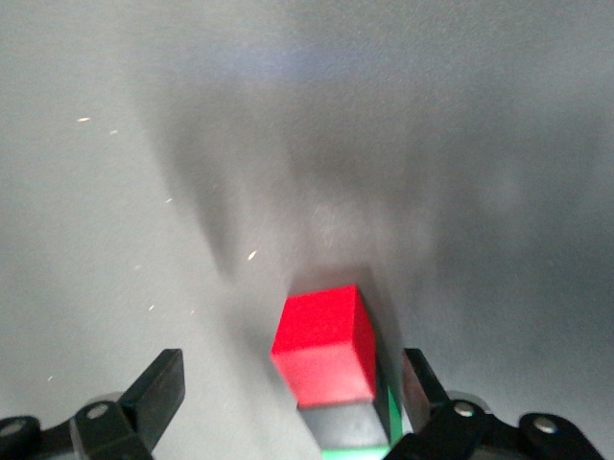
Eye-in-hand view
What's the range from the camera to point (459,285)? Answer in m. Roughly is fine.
0.16 metres or so.

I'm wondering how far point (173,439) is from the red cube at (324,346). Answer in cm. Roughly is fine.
Around 17 centimetres.

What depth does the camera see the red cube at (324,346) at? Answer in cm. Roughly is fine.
Around 14 centimetres.

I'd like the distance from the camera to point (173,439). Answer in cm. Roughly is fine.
Depth: 24 centimetres.

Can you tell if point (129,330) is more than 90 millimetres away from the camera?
Yes

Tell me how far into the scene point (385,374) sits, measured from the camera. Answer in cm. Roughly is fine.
Estimated at 19 centimetres.

